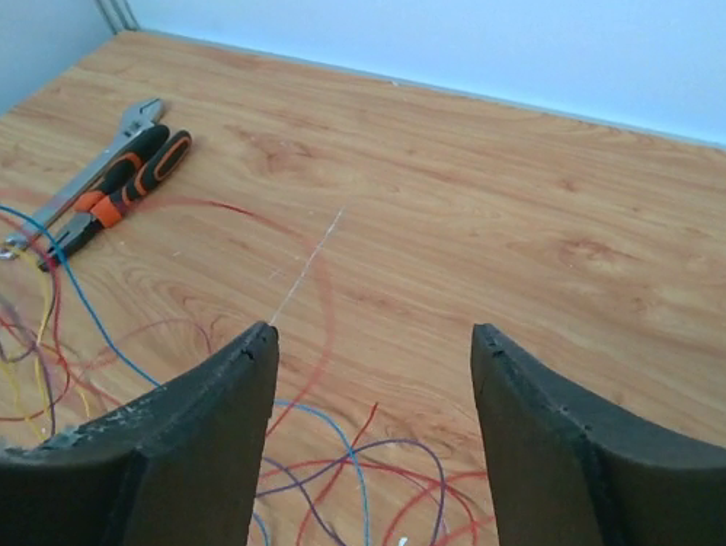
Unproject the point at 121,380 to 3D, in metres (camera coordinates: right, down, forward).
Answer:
(-0.183, 0.082, 0.435)

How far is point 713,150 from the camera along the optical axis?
1.523 ft

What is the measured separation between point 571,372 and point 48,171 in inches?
23.12

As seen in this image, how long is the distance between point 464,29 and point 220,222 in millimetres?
303

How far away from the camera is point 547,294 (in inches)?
16.10

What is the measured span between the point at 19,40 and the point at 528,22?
0.676 meters

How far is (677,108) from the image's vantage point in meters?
0.488

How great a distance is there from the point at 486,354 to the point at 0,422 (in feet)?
1.430

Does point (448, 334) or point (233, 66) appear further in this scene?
point (233, 66)

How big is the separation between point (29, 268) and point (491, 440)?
1.762 feet

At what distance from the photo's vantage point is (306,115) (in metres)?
0.609

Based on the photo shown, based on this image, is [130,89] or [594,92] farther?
[130,89]

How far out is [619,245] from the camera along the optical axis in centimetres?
42.3

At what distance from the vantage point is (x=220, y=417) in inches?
3.89

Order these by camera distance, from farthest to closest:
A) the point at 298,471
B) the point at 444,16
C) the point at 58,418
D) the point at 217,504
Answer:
the point at 444,16, the point at 58,418, the point at 298,471, the point at 217,504

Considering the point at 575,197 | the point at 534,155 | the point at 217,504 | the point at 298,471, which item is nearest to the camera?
the point at 217,504

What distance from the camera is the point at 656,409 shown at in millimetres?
341

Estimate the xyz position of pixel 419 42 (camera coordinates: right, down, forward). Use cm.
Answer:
(6.0, -24.4, 59.2)

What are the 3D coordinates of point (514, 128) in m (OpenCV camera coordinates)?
(0.144, -0.137, 0.531)

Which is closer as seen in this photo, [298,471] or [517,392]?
[517,392]

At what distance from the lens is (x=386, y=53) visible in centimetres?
62.8

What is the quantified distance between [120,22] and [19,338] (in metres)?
0.585

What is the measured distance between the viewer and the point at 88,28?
836 mm
